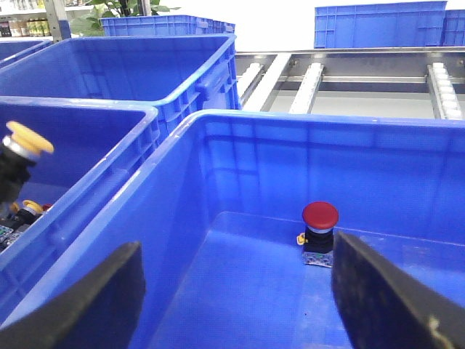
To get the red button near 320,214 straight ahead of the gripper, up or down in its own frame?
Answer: down
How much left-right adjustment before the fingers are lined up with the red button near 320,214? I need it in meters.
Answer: right 0.093 m
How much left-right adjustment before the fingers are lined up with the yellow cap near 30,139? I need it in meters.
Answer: left 0.171 m
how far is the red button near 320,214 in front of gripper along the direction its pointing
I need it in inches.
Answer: 9.2 in
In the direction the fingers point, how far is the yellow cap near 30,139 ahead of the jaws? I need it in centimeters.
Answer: 19.6 cm
